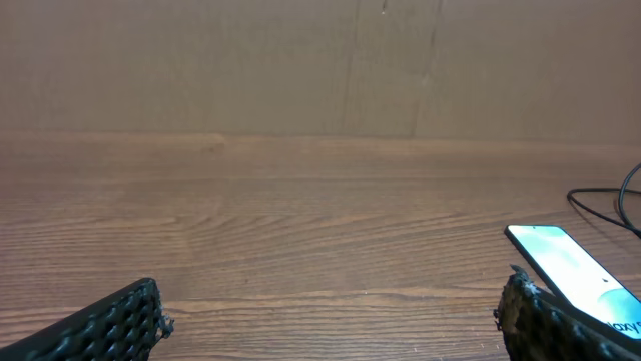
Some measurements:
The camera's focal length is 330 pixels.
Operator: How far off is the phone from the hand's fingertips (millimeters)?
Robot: 369mm
